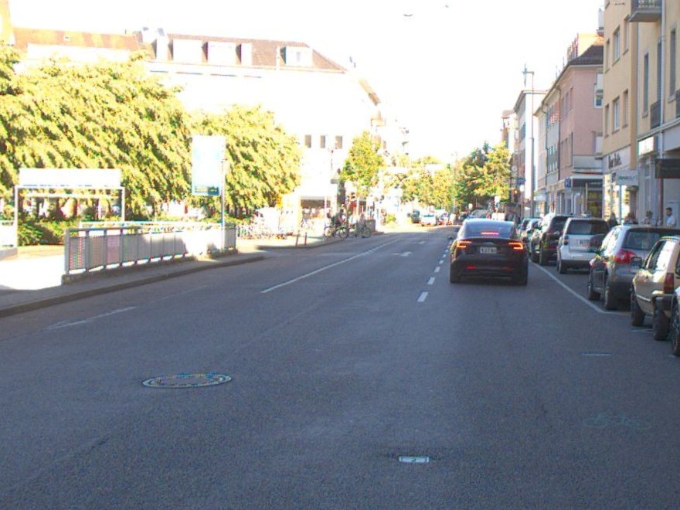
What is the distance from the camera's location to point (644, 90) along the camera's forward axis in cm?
4893

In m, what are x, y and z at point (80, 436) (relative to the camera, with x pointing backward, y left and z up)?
(-8.65, 1.73, -1.16)

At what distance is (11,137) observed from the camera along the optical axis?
1854 inches

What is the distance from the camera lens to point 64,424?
9.04 metres

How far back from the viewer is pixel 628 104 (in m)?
55.3

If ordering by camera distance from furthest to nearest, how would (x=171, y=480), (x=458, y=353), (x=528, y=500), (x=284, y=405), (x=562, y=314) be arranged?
(x=562, y=314) → (x=458, y=353) → (x=284, y=405) → (x=171, y=480) → (x=528, y=500)

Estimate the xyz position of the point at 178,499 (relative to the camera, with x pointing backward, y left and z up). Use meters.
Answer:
(-6.69, 0.84, -1.22)

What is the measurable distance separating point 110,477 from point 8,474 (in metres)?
0.58

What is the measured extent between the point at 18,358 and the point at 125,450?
591cm

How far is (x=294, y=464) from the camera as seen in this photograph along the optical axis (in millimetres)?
7569

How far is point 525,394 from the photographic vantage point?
10.6m

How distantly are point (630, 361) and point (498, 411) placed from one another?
399 cm

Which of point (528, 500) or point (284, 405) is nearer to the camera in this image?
point (528, 500)

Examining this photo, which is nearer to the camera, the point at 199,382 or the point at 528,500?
the point at 528,500

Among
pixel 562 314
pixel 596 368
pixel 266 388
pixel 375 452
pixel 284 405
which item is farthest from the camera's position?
pixel 562 314

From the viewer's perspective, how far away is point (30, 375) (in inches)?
472

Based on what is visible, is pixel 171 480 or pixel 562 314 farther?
pixel 562 314

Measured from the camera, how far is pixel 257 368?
12085 mm

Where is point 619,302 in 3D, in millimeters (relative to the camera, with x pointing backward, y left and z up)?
(-22001, -4989, -817)

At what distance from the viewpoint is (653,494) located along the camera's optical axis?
6.78 meters

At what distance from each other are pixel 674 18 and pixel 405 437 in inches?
1412

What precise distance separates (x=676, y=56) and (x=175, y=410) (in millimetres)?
34292

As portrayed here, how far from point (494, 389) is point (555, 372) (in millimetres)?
1505
